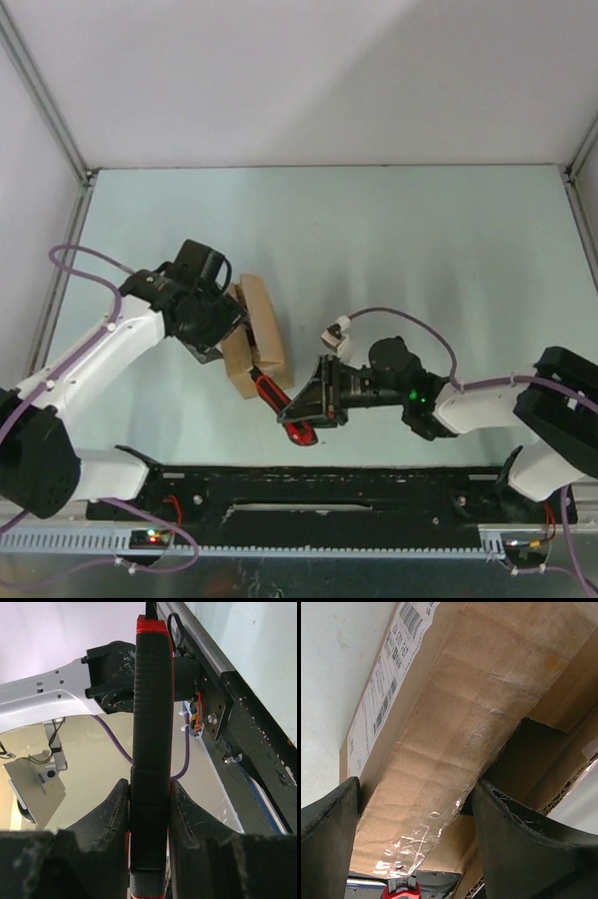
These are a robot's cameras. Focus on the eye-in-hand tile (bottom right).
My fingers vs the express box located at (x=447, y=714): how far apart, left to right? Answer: Around 1.3 centimetres to the right.
